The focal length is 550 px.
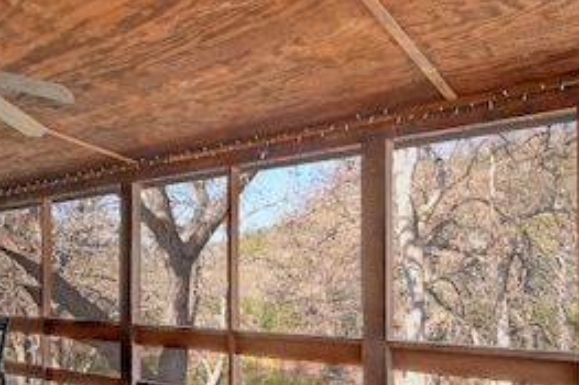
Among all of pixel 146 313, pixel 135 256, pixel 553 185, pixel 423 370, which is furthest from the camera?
pixel 146 313

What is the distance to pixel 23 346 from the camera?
9.22 m

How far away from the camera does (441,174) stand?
8.07 meters

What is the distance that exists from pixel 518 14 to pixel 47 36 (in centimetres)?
206

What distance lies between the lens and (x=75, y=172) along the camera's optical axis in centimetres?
526

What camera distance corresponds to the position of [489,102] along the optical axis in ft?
10.9

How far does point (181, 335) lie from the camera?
439cm

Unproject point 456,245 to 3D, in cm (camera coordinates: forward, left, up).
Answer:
(772, -228, -80)

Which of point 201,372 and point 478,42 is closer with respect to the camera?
point 478,42

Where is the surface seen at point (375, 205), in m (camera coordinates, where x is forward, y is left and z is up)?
(3.62, -0.54, -0.12)

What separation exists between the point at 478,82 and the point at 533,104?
1.10 ft

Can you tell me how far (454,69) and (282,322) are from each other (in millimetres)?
5542

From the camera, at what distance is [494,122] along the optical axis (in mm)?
3306

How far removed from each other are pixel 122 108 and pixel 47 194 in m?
2.52

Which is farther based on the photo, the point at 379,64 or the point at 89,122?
the point at 89,122

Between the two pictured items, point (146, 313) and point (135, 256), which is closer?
point (135, 256)

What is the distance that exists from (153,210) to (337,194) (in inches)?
120

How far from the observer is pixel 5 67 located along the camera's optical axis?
2896 millimetres

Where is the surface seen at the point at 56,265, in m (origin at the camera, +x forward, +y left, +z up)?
(9.33, 4.17, -1.33)

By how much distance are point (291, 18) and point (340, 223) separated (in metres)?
5.45

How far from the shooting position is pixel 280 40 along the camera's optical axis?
2.71 meters

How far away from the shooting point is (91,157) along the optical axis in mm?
4748

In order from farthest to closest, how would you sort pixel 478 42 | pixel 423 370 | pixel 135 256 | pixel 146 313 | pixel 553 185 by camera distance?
pixel 146 313 → pixel 553 185 → pixel 135 256 → pixel 423 370 → pixel 478 42
